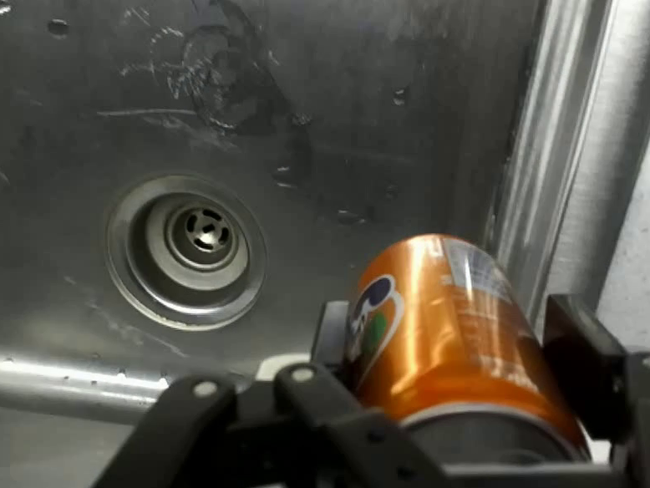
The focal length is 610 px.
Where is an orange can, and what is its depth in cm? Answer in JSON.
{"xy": [444, 351], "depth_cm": 13.7}
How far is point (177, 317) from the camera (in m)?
0.441
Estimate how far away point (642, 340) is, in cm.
29.2
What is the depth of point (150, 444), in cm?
10.2
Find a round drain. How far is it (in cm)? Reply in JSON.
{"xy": [184, 234], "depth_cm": 42.5}
